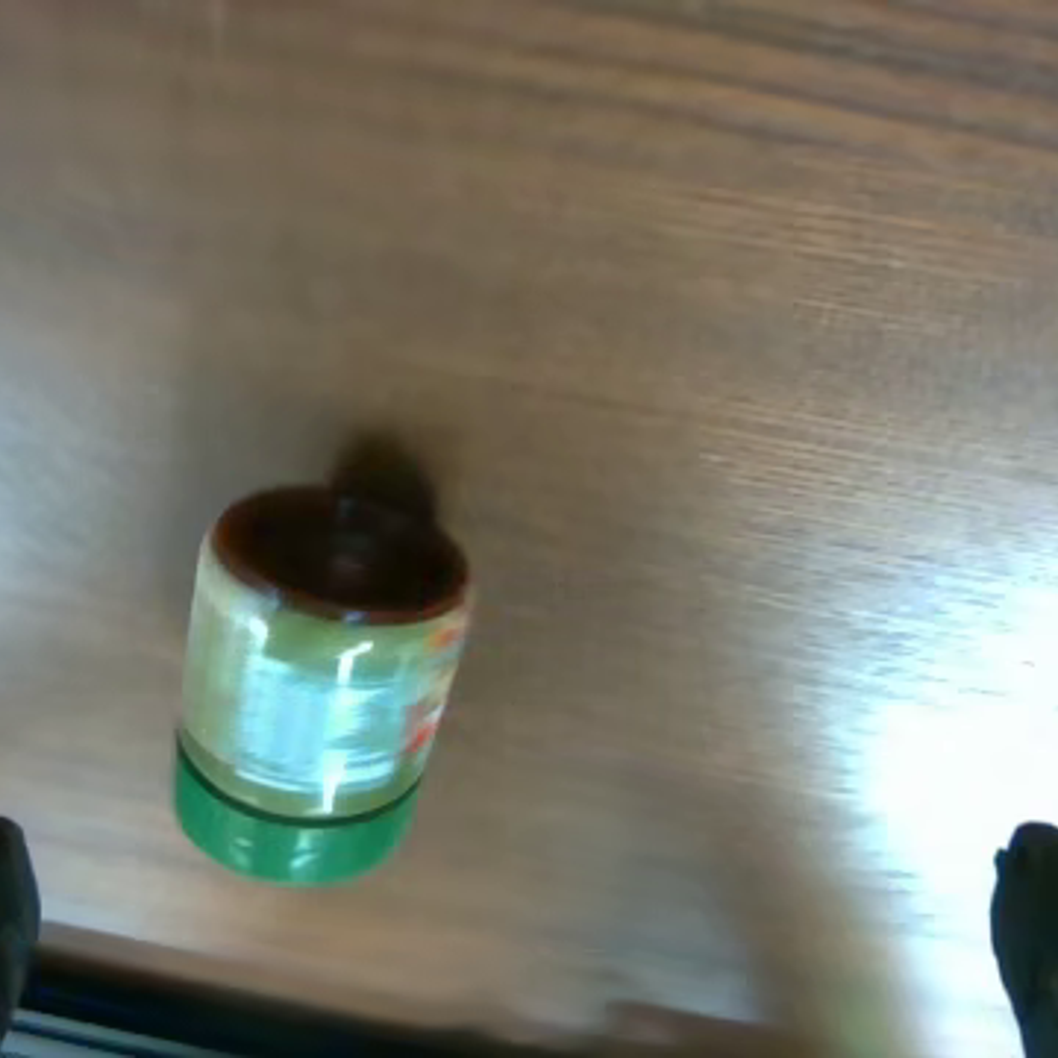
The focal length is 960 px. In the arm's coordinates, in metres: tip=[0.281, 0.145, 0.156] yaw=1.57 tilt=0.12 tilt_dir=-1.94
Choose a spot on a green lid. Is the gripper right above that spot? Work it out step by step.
Green lid: pixel (280, 850)
Going straight down, the gripper lands at: (578, 422)
Gap right in the picture ~ -0.064 m
Gap up in the picture ~ -0.087 m
Picture right, in the arm's axes = (cos(yaw), sin(yaw)) = (cos(1.57), sin(1.57)) = (0.001, 1.000)
Picture up, in the arm's axes = (-sin(yaw), cos(yaw)) = (-1.000, 0.001)
Move = gap right * picture right + gap up * picture up = -0.064 * (0.001, 1.000) + (-0.087) * (-1.000, 0.001) = (0.087, -0.064) m
New position = tip + move = (0.281, 0.145) + (0.087, -0.064) = (0.368, 0.081) m
Length of the move = sqrt(0.087**2 + (-0.064)**2) = 0.108 m
Lined up (within 0.02 m)? 0.108 >= 0.02, so no
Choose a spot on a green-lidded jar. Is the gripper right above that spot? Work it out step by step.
Green-lidded jar: pixel (324, 642)
Going straight down, the gripper lands at: (578, 422)
Gap right in the picture ~ -0.049 m
Gap up in the picture ~ -0.031 m
Picture right, in the arm's axes = (cos(yaw), sin(yaw)) = (cos(1.57), sin(1.57)) = (0.001, 1.000)
Picture up, in the arm's axes = (-sin(yaw), cos(yaw)) = (-1.000, 0.001)
Move = gap right * picture right + gap up * picture up = -0.049 * (0.001, 1.000) + (-0.031) * (-1.000, 0.001) = (0.031, -0.049) m
New position = tip + move = (0.281, 0.145) + (0.031, -0.049) = (0.312, 0.096) m
Length of the move = sqrt(0.031**2 + (-0.049)**2) = 0.058 m
Lined up (within 0.02 m)? 0.058 >= 0.02, so no
